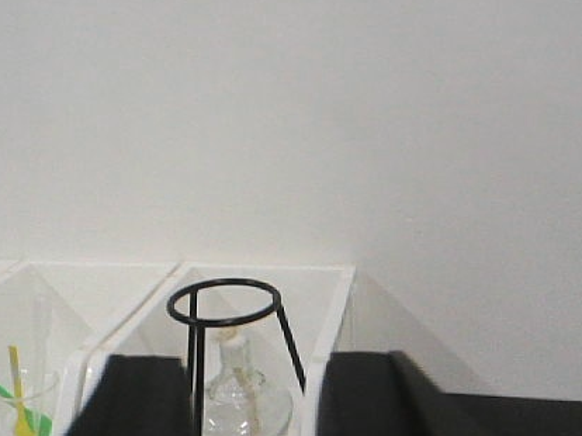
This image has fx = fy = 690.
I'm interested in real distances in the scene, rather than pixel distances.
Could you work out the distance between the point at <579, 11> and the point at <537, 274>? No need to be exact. The distance from the point at <579, 11> to the point at <537, 274> is 21 centimetres.
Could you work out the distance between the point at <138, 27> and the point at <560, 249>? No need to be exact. The distance from the point at <138, 27> to the point at <560, 249> is 39 centimetres.
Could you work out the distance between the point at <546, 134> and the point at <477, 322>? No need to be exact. The distance from the point at <546, 134> to the point at <477, 322> is 17 centimetres.
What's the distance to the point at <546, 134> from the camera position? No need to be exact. Measured from the camera, the point at <546, 134> is 55 centimetres away.
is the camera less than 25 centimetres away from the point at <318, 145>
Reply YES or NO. NO
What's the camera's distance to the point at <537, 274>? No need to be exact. The distance from the camera to the point at <537, 274> comes out to 58 centimetres.
